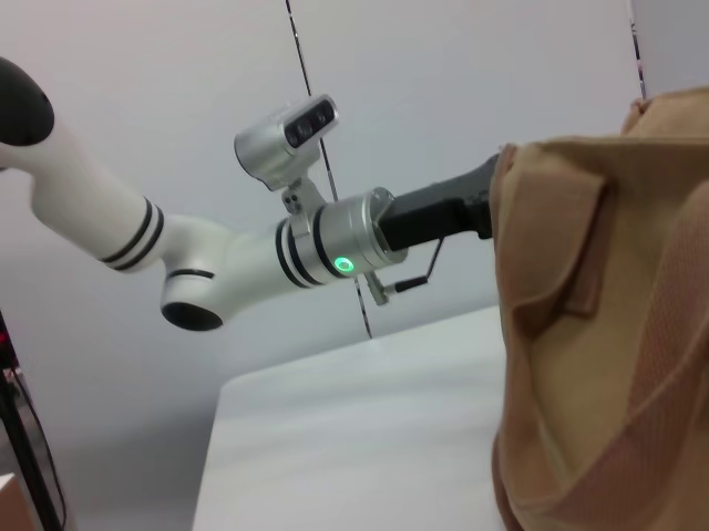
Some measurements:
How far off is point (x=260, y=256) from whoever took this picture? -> 22.1 in
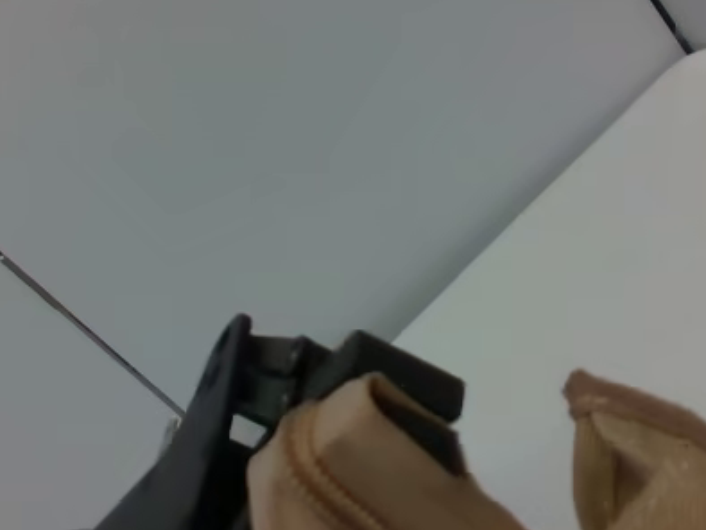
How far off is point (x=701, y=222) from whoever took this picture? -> 23.4 in
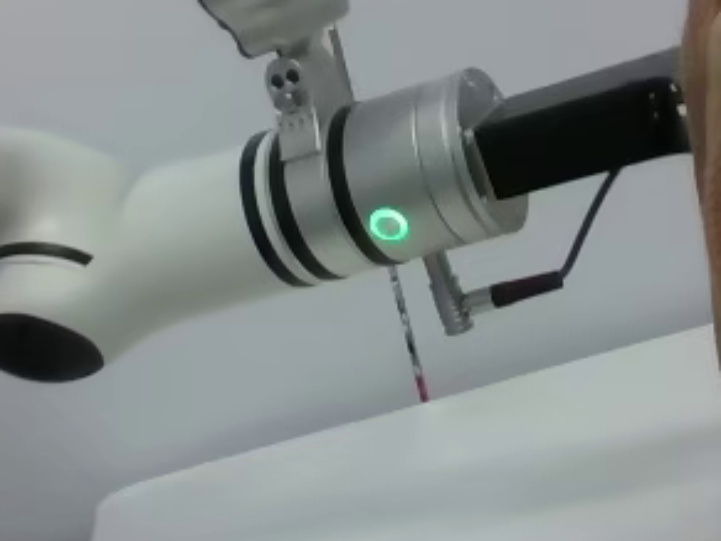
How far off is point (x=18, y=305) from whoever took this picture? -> 23.2 in
